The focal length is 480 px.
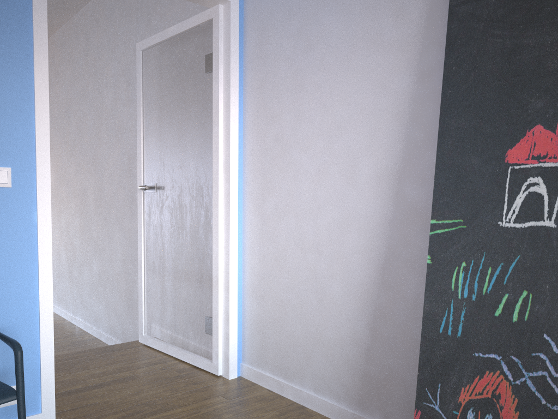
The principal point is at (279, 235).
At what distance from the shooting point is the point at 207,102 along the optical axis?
275cm

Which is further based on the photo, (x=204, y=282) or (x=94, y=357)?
(x=94, y=357)

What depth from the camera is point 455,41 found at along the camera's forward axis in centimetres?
163

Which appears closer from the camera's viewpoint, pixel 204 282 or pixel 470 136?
pixel 470 136

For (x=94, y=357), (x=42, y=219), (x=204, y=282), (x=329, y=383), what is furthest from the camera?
(x=94, y=357)

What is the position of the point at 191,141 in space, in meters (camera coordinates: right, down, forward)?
(-0.52, -0.57, 2.88)

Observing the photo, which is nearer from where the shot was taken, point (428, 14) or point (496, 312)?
point (496, 312)

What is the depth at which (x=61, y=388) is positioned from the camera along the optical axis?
8.45 feet

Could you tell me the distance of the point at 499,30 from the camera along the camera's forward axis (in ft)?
4.98

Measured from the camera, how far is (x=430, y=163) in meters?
1.81

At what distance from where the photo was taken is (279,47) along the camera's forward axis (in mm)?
2440

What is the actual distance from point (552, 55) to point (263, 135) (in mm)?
1456

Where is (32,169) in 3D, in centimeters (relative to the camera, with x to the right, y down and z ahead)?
(-103, -28, 202)

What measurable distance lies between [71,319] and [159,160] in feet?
9.16

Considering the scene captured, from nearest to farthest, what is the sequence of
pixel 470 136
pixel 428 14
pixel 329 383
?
pixel 470 136
pixel 428 14
pixel 329 383

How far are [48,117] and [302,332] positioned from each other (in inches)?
59.2

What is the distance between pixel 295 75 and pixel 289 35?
212 millimetres

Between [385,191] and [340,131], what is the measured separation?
14.7 inches

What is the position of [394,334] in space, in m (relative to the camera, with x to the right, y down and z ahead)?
(0.47, 0.40, 1.96)

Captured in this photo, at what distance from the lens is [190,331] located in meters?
2.96

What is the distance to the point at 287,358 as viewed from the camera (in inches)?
97.3

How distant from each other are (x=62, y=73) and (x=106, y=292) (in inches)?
96.5

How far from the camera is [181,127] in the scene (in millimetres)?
2954
